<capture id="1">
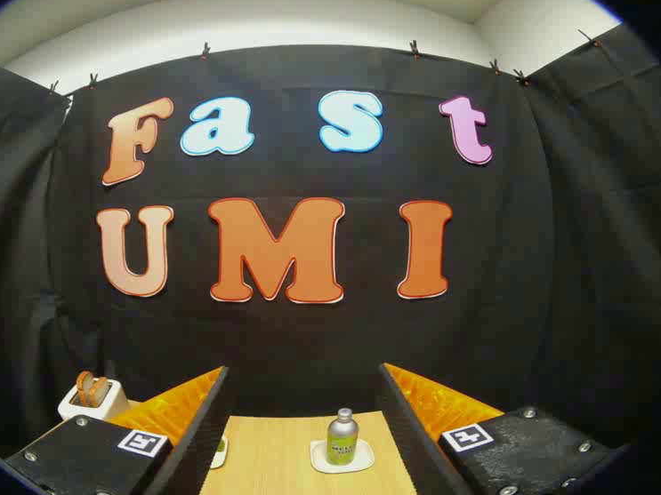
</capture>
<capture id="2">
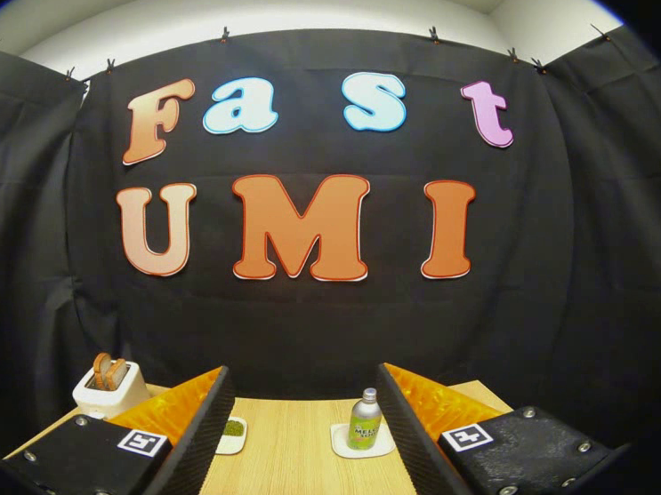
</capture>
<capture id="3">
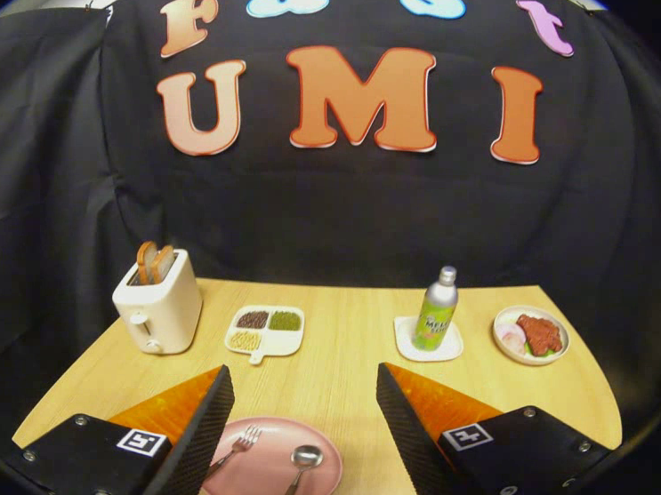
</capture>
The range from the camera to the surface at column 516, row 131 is 58.8 cm.
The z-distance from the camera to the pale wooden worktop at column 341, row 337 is 58.9 cm.
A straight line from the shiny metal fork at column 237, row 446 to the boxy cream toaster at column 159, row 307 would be 30.3 cm long.
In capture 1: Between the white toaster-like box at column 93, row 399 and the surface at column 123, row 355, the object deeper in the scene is the surface at column 123, row 355.
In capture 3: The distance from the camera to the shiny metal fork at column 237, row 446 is 31.3 cm.
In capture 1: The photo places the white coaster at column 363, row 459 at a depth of 47.1 cm.
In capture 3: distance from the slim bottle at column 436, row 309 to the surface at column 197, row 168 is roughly 74.0 cm
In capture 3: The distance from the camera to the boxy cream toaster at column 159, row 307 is 44.3 cm.
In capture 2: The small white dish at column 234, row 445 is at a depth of 46.0 cm.
